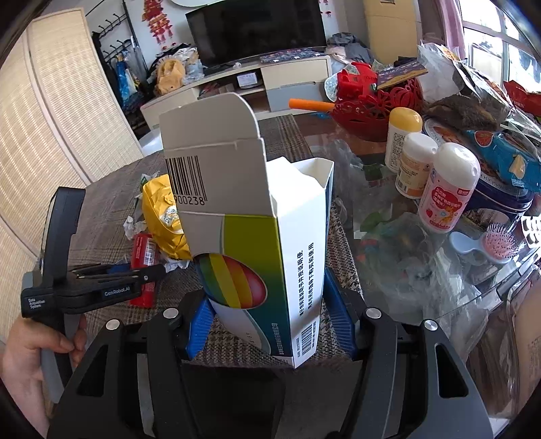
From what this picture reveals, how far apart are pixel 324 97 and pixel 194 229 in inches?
62.10

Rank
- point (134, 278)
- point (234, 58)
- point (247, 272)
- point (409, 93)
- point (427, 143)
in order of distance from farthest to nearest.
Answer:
point (234, 58), point (409, 93), point (427, 143), point (134, 278), point (247, 272)

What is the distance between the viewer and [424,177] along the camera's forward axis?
0.211 m

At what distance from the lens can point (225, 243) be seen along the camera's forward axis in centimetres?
7.1

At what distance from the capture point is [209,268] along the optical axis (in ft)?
0.266

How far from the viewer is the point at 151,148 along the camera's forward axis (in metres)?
1.191

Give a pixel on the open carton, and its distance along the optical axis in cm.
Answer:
(270, 256), 6.8 cm

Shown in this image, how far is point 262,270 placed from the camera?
0.238 ft

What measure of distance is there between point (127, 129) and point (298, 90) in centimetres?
118.2

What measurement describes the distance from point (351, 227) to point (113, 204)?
0.541m

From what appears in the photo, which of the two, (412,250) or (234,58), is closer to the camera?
(412,250)

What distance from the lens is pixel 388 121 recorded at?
0.267 meters

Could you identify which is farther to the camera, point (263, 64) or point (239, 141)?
point (263, 64)

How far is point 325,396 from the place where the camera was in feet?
0.919

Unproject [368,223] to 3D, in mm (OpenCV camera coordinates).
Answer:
(169, 3, 329)

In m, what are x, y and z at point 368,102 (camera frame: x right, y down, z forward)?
(0.157, -0.192, 0.266)

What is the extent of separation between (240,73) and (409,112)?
141.1 centimetres

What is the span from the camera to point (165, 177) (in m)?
0.216
